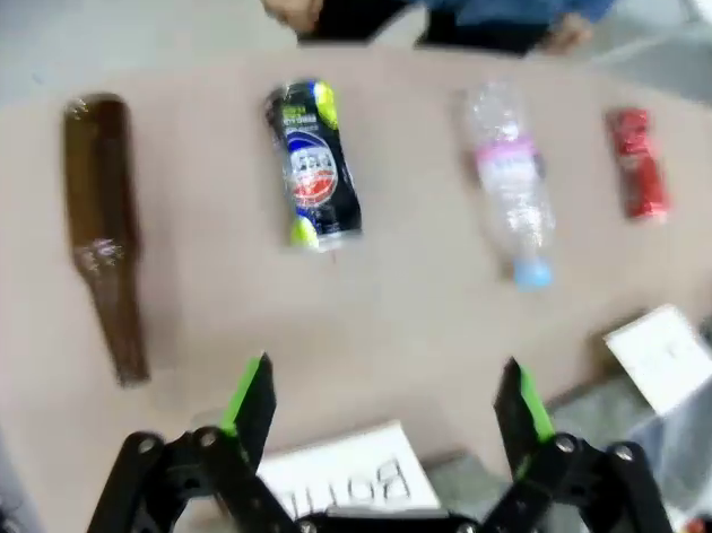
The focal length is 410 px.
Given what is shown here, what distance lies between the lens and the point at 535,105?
0.371 m

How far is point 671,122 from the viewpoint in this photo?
0.445 metres

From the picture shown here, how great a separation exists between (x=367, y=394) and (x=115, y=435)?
212 millimetres

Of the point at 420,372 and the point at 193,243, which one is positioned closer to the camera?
the point at 193,243

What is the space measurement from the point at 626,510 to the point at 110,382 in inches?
12.86

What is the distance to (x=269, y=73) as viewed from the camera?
0.302 meters

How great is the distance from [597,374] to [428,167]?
29.6 centimetres

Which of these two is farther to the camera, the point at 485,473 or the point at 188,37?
the point at 188,37

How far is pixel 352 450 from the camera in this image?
0.297 metres

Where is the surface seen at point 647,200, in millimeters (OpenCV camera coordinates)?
(323, -74, 372)

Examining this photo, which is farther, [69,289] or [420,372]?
[420,372]

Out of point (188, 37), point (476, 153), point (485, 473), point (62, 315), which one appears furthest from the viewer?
point (188, 37)

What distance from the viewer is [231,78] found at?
0.293 metres

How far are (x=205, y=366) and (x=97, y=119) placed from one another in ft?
0.643

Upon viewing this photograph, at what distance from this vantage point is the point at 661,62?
1.729 metres

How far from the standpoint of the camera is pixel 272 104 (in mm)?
263

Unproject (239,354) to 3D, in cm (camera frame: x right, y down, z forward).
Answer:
(-8.9, 6.6, 29.8)

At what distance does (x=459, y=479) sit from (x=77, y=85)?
0.454 metres

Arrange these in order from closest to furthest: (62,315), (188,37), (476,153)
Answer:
(62,315)
(476,153)
(188,37)

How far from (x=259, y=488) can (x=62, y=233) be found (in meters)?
0.283

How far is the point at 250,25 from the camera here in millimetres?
1071

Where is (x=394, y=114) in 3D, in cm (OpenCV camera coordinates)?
(3.3, -12.8, 33.0)

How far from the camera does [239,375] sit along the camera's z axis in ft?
0.977
